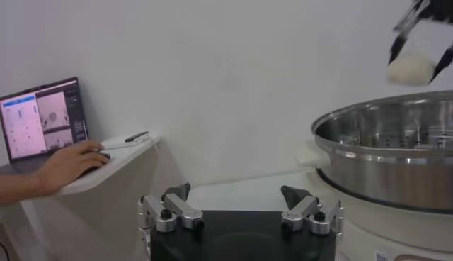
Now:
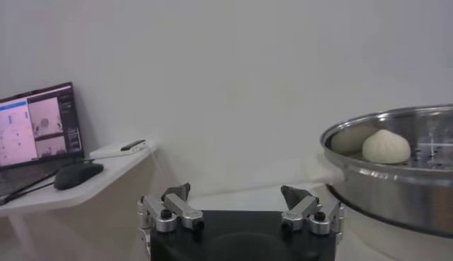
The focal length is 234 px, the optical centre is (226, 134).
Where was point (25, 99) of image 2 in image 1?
[34, 94]
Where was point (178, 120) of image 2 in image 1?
[180, 112]
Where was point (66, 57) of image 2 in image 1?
[71, 53]
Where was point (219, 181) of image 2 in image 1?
[219, 170]
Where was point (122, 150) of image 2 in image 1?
[126, 141]
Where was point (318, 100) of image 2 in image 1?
[314, 91]
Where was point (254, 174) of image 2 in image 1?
[253, 164]
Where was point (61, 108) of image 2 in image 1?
[68, 102]
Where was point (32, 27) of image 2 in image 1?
[37, 24]
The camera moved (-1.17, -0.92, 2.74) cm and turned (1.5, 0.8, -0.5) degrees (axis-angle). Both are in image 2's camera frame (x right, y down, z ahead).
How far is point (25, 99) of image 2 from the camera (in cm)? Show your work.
In image 1: (34, 94)
Lens distortion: small
Without the rotation = (34, 94) rotated by (-1.5, -0.8, 0.5) degrees = (30, 98)
Parallax in x = 30 - 25 = 5 px, too small to triangulate
Estimated depth ≈ 82.6 cm
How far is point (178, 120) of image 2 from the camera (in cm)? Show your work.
In image 1: (180, 112)
Lens distortion: small
Without the rotation = (180, 112) rotated by (-1.5, -0.8, 0.5) degrees = (177, 118)
Parallax in y = 118 - 120 = -2 px, too small to triangulate
Estimated depth ≈ 76.0 cm
